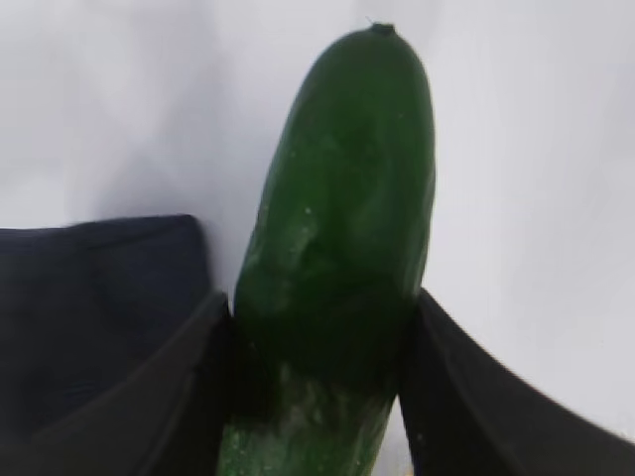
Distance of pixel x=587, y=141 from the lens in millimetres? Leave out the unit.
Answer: 245
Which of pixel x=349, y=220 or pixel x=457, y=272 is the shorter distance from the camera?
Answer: pixel x=349, y=220
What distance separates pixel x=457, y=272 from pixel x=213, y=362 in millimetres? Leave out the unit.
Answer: 209
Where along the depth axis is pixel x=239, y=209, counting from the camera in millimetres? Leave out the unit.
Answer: 321
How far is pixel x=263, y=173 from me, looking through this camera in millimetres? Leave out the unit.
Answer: 311
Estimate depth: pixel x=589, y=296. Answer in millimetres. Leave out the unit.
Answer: 255
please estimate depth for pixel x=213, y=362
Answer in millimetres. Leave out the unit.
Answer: 92
